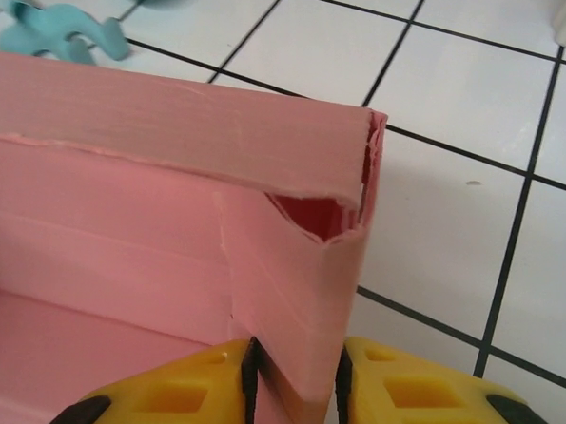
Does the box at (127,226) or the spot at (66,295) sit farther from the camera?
the spot at (66,295)
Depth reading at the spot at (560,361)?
around 0.156 m
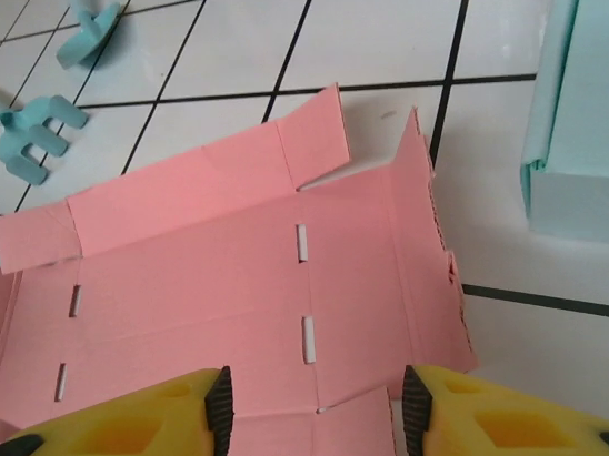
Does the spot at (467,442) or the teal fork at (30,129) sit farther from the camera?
the teal fork at (30,129)
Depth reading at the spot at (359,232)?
around 0.196 m
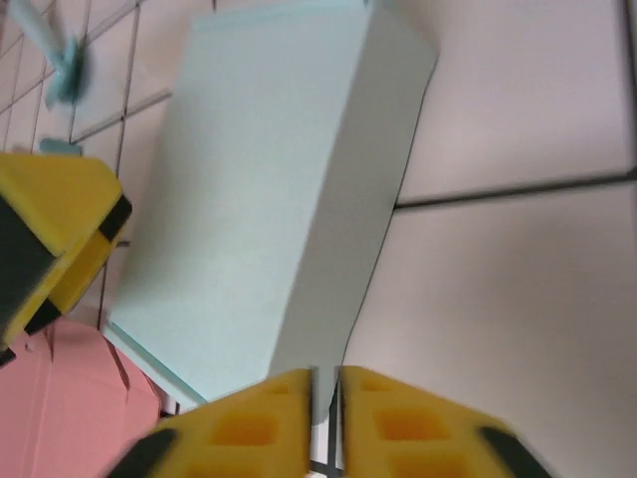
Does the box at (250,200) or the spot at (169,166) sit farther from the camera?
the spot at (169,166)
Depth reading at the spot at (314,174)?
around 0.122 m
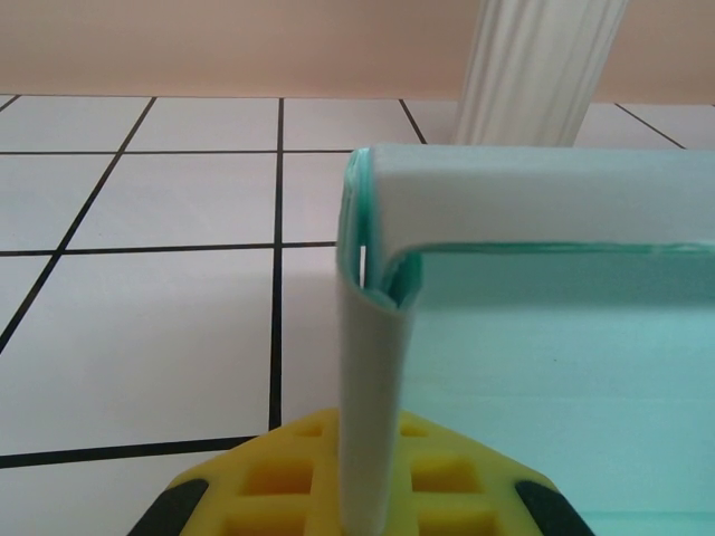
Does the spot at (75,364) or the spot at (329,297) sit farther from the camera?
the spot at (329,297)
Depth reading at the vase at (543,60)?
around 0.176 m
